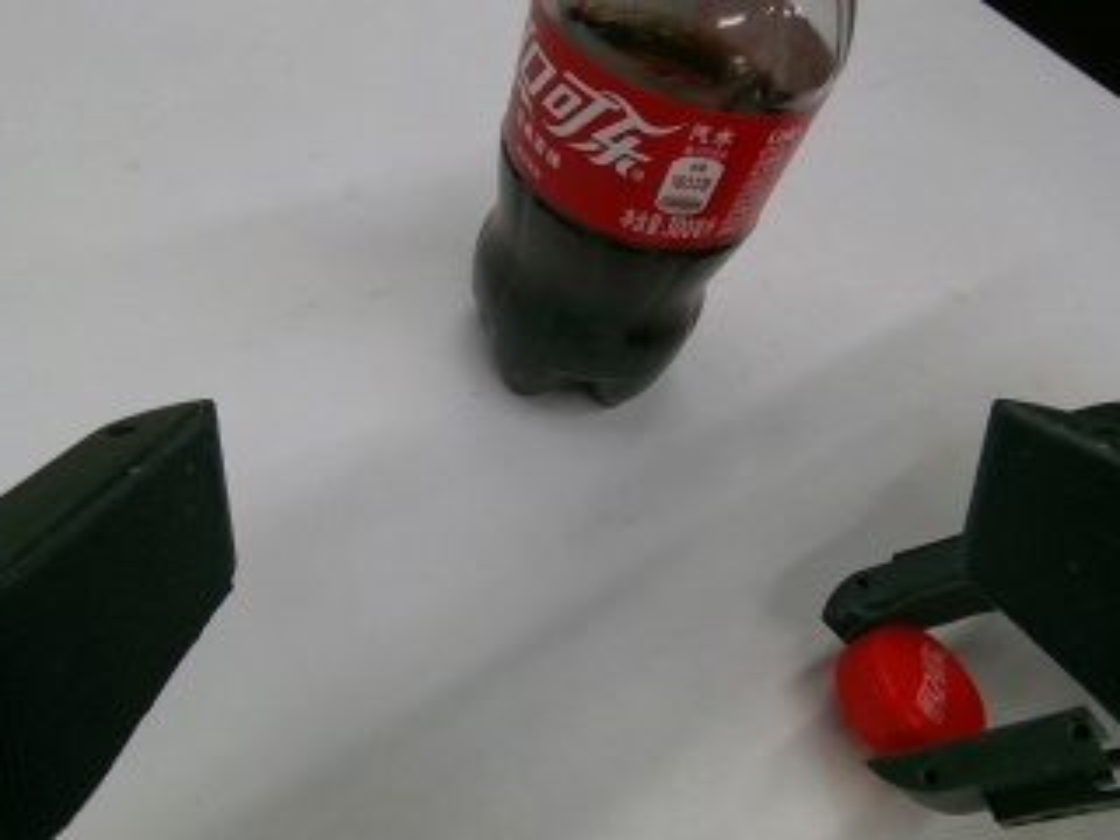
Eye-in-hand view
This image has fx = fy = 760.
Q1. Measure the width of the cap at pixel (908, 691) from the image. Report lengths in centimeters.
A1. 2.8 centimeters

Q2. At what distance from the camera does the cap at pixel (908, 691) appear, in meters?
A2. 0.159 meters

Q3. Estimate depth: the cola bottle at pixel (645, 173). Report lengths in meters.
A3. 0.149 meters

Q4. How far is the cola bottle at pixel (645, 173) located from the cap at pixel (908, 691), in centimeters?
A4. 12.0 centimeters

